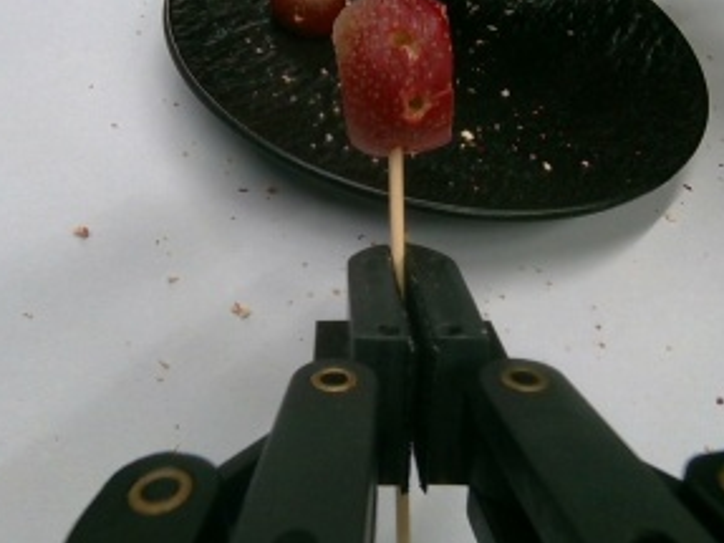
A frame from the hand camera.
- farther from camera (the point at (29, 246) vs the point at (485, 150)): the point at (485, 150)
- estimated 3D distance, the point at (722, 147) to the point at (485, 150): 11.3 centimeters
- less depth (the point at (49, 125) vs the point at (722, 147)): the point at (49, 125)
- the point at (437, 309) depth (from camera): 8.3 centimeters
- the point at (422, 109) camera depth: 8.1 centimeters
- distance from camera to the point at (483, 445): 7.3 centimeters
